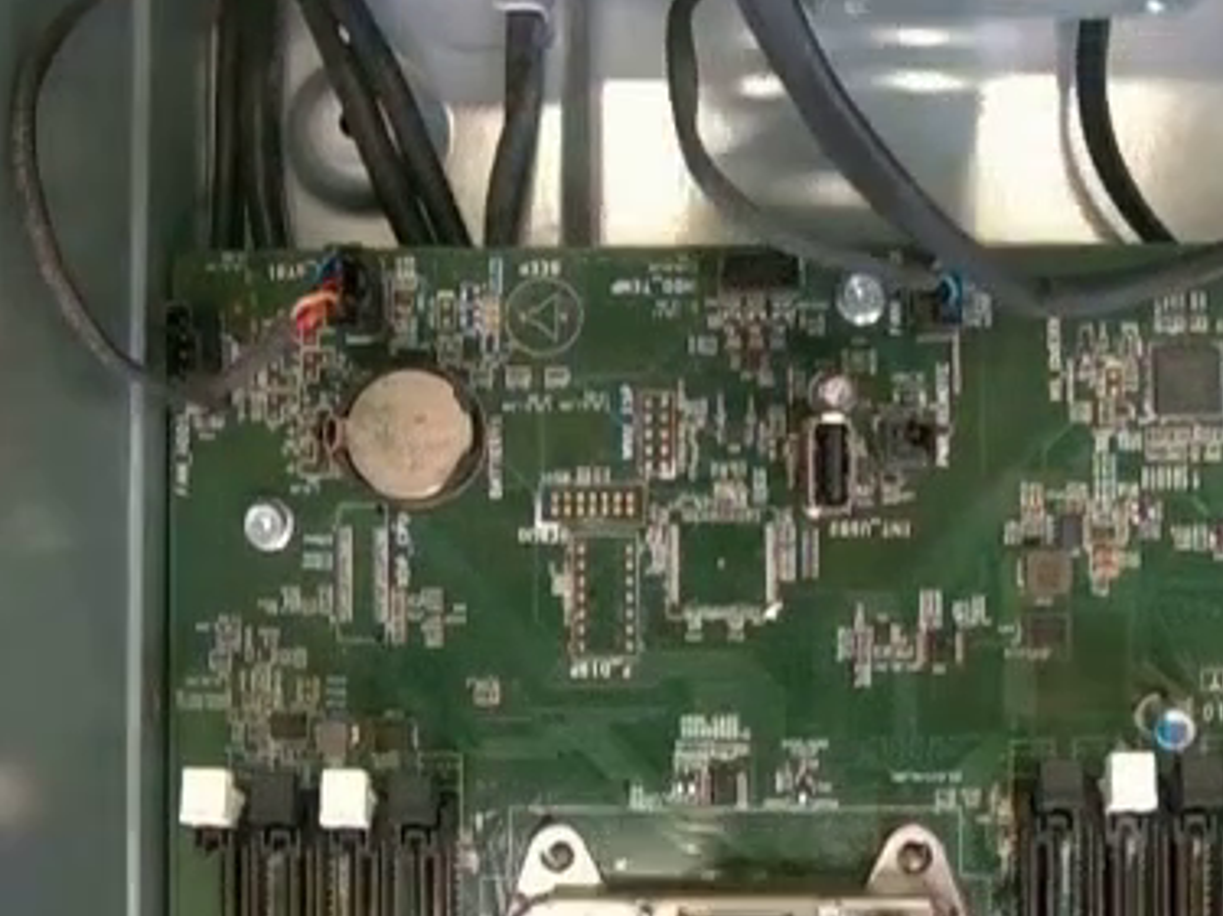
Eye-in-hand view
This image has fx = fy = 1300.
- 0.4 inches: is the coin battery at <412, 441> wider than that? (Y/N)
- Y
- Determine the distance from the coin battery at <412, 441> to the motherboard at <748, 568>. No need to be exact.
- 2 inches
